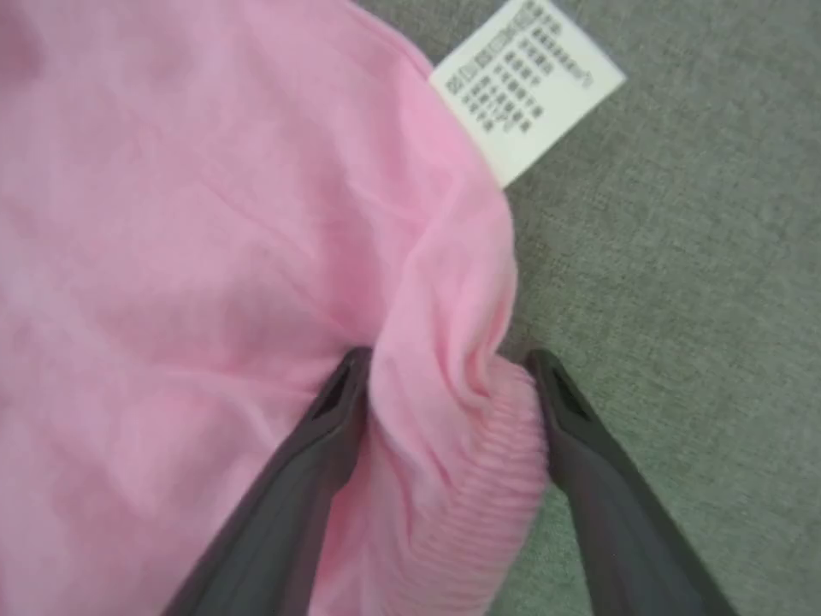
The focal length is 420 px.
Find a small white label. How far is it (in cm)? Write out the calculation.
Position in the image: (527, 75)
Opposite edges: (475, 33), (565, 133)
Size in the image = sqrt((565 - 475)^2 + (133 - 33)^2) = 135 px
Real size ≈ 3.3 cm
Distance = focal length * real size / size in the image = 420 * 3.3 / 135 = 10.3 cm
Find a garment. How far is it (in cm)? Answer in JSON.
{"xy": [155, 358], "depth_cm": 9.4}
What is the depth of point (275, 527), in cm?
6.3
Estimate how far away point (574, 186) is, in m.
0.107
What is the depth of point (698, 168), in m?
0.111
